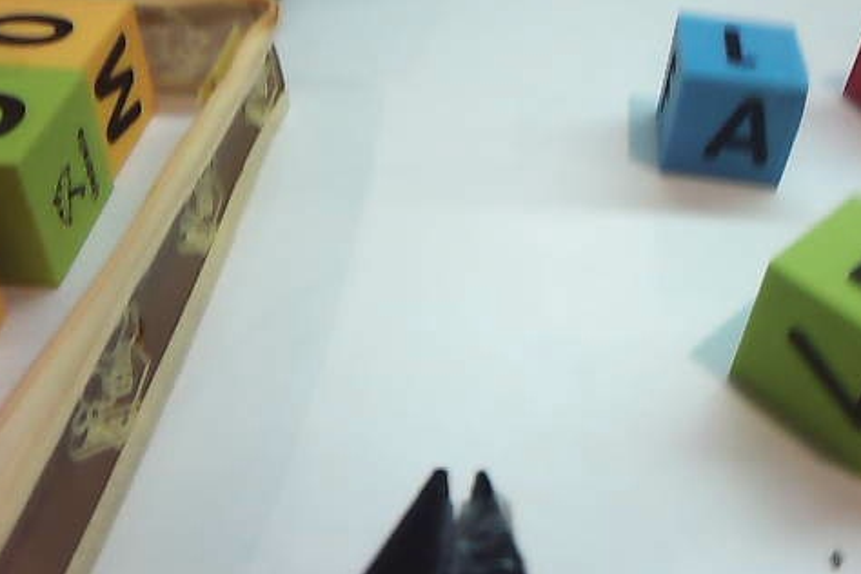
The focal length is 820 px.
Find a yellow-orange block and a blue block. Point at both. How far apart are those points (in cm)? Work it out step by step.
Yellow-orange block: at (89, 35), depth ≈ 29.7 cm
Blue block: at (734, 89), depth ≈ 32.2 cm
Difference across the image ≈ 23.8 cm
Depth difference = 32.2 − 29.7 = 2.5 cm
Total distance = √(difference across the image² + depth difference²) = √(23.8² + 2.5²) = 23.9 cm
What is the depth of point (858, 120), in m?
0.399
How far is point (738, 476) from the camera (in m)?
0.241
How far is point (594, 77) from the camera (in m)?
0.408
